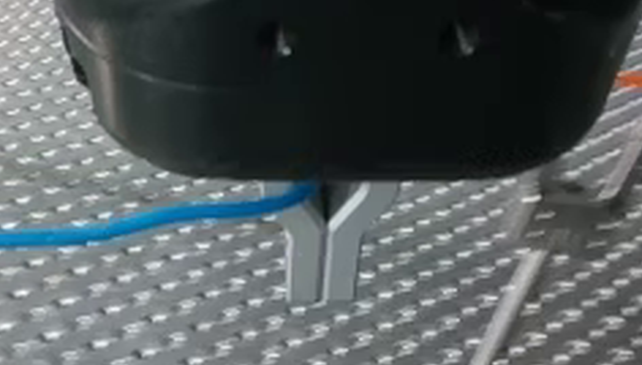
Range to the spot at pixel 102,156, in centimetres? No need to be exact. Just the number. 44
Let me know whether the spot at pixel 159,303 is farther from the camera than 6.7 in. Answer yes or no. Yes.
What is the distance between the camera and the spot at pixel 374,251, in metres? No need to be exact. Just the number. 0.41
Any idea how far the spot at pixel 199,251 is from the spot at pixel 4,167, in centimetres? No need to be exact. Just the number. 11
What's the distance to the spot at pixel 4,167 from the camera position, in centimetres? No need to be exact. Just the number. 41
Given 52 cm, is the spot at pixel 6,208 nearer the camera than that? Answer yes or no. Yes.
